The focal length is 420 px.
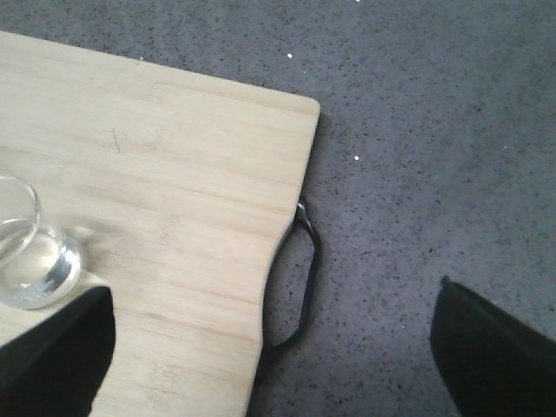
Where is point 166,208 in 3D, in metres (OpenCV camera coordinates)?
(-0.069, 0.005, 0.255)

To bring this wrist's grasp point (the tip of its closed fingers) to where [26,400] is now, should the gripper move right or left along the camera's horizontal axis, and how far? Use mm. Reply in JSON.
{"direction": "left", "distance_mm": 46}

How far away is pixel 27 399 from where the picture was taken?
0.250 ft

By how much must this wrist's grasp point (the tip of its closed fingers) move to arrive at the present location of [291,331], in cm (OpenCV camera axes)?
(0.5, 4.2, 12.1)

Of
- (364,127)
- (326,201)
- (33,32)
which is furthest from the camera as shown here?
(33,32)

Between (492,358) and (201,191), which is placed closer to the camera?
(492,358)

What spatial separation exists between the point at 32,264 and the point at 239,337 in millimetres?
118

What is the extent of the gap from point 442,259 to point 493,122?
0.130 m

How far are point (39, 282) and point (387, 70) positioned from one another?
0.955ft

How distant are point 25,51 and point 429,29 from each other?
1.081ft

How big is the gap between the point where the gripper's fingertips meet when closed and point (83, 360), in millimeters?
50

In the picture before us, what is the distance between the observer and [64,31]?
0.352m

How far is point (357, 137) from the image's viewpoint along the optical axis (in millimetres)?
315

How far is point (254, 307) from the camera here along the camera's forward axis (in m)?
0.227

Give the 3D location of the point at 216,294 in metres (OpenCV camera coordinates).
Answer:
(-0.035, 0.052, 0.230)

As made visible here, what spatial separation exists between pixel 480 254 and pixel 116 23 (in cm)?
33.5

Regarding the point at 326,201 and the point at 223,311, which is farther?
the point at 326,201

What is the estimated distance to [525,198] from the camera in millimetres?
296

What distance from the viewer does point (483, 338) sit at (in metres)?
0.094

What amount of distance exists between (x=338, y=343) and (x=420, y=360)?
4.6 cm

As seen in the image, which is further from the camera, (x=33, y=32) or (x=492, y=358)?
(x=33, y=32)

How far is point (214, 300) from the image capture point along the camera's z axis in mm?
228

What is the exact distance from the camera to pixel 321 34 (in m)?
0.372

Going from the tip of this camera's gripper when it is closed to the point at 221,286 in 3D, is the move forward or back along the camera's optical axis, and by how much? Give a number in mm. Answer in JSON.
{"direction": "forward", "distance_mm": 115}

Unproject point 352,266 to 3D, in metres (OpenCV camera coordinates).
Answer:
(0.044, 0.041, 0.262)

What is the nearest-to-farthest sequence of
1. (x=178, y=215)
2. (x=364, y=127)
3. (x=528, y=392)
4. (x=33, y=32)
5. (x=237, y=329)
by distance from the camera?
(x=528, y=392) < (x=237, y=329) < (x=178, y=215) < (x=364, y=127) < (x=33, y=32)

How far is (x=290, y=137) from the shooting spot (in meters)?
0.288
